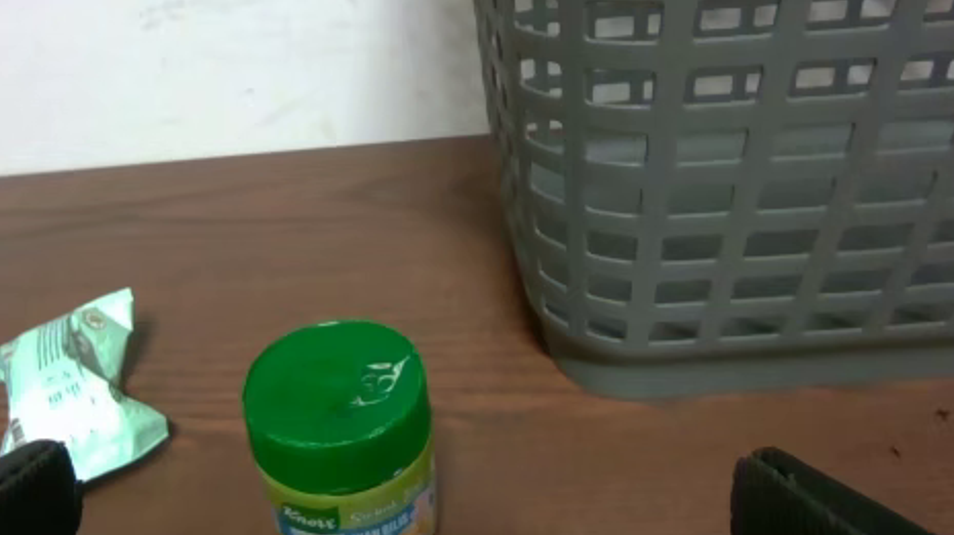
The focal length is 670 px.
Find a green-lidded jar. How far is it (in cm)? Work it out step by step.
Location: (335, 398)
Opposite edges: (262, 471), (429, 438)
Span in pixels = √((429 - 262)² + (471 - 438)²) = 170 px
True span ≈ 5.8 cm
Depth = focal length · true span / span in pixels = 670 · 5.8 / 170 = 22.9 cm
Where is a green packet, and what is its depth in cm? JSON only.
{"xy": [58, 365], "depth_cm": 30.8}
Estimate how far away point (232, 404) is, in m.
0.345
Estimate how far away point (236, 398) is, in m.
0.349
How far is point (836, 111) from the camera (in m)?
0.224
